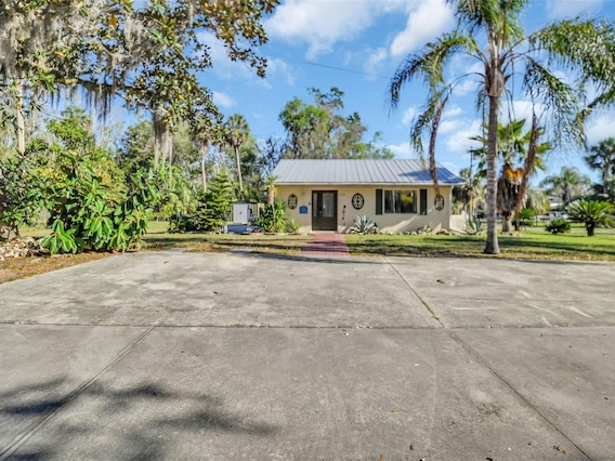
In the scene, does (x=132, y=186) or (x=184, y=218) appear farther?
(x=184, y=218)

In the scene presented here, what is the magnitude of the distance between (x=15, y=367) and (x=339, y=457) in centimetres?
236

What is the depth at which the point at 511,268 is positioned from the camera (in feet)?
23.5

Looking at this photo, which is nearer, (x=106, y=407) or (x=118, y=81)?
(x=106, y=407)

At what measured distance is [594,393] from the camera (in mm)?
2436

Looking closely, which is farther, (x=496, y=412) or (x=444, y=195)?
(x=444, y=195)

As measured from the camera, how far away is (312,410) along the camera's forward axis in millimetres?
2161

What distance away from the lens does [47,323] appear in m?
3.55

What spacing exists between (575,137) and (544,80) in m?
1.55

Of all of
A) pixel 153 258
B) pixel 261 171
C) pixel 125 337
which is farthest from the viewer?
pixel 261 171

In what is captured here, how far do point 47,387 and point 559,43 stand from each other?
10969 millimetres

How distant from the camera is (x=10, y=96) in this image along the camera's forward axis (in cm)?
860

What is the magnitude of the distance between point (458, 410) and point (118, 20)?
31.7 feet

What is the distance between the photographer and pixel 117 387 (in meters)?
2.36

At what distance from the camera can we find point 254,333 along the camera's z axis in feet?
11.1

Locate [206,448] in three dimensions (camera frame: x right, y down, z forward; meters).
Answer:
(-0.49, 1.06, 1.79)

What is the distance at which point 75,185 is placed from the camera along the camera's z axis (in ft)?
25.3

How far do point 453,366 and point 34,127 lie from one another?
1281cm

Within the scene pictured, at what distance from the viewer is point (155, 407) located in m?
2.14

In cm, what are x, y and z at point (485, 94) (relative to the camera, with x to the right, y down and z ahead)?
(477, -364, 1004)

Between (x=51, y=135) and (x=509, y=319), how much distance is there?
23298mm

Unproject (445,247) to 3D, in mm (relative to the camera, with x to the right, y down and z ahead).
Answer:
(4194, 511, 11372)

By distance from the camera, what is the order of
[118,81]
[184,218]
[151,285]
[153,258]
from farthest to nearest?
[184,218] > [118,81] > [153,258] > [151,285]
